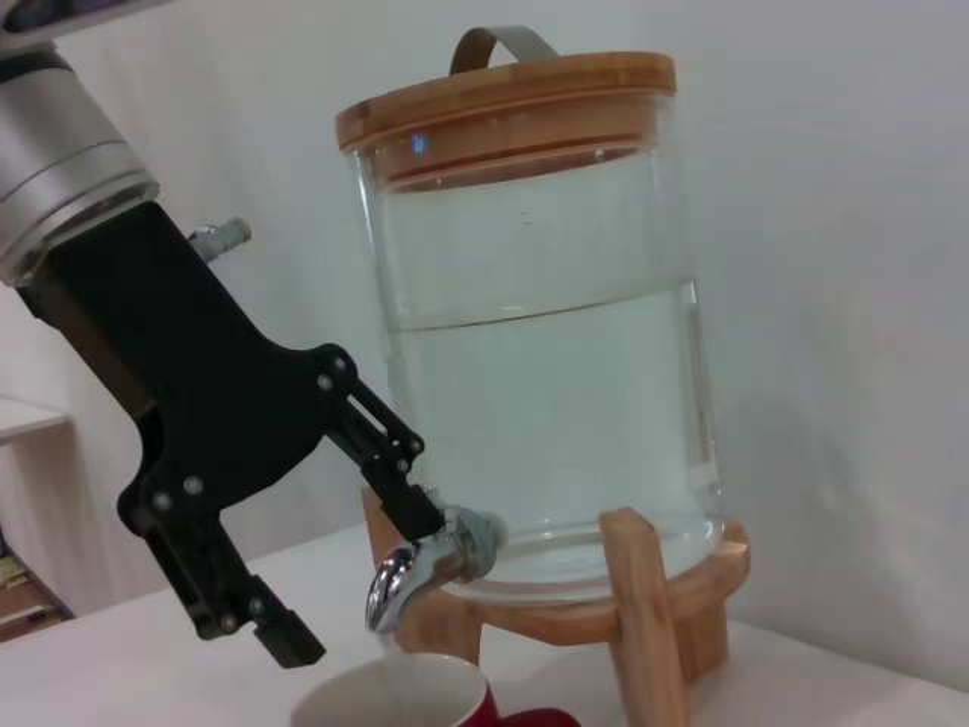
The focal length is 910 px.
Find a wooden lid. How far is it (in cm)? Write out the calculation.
Pixel: (512, 87)
Edges: (336, 123), (673, 64)
Apparent size = √((673 - 336)² + (123 - 64)²) = 342 px
Physical size ≈ 14.3 cm
Distance from the camera = focal length · physical size / apparent size = 910 · 14.3 / 342 = 38.0 cm
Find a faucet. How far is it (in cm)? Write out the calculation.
Pixel: (459, 553)
Edges: (366, 600), (499, 520)
Apparent size = √((499 - 366)² + (600 - 520)²) = 155 px
Physical size ≈ 6.5 cm
Distance from the camera = focal length · physical size / apparent size = 910 · 6.5 / 155 = 38.2 cm
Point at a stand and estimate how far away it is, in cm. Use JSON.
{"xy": [660, 627], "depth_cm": 35.5}
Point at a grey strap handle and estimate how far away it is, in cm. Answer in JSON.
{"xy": [473, 53], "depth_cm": 41.5}
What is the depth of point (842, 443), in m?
0.50
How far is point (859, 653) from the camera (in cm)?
52.0
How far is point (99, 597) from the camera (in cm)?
219.1
